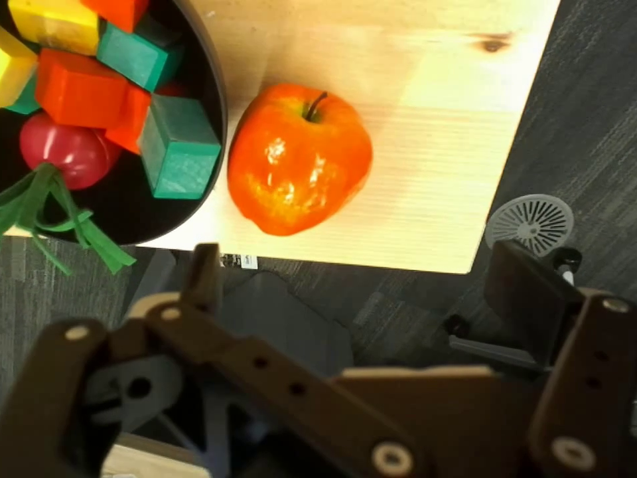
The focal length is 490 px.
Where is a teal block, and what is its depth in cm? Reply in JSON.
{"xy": [179, 152], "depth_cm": 26.2}
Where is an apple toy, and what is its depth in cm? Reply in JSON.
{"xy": [297, 166], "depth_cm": 27.5}
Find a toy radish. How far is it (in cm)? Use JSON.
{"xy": [66, 149], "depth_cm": 29.2}
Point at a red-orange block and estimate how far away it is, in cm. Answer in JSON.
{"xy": [78, 89], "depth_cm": 26.9}
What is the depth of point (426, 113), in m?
0.318
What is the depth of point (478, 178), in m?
0.343
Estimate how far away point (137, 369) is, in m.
0.111
